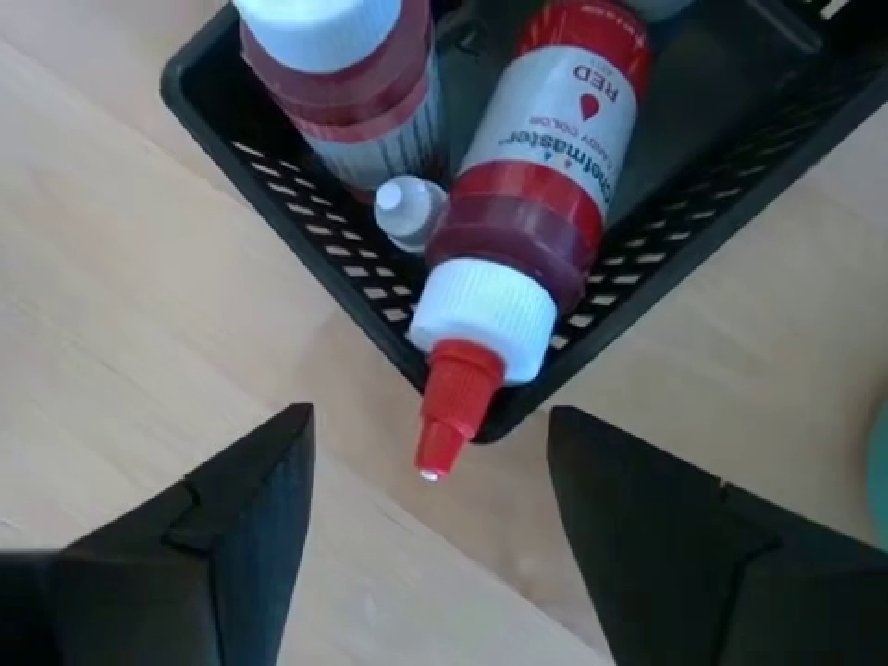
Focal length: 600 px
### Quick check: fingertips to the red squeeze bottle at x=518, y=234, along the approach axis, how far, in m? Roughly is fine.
0.02 m

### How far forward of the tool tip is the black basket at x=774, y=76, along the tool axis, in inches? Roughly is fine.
3 in

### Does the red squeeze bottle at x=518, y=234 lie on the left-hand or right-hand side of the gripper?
right

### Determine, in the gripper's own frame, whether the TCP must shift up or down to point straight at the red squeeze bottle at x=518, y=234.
up

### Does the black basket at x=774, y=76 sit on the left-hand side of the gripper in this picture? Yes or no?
no

